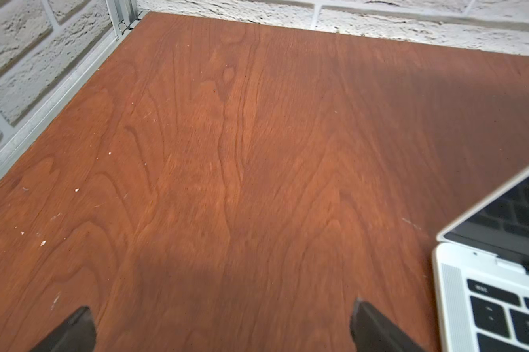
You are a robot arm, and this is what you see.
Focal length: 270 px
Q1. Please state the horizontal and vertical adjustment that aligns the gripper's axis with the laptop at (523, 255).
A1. Right 0.18 metres / down 0.03 metres

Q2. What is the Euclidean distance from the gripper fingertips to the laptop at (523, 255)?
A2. About 0.19 metres

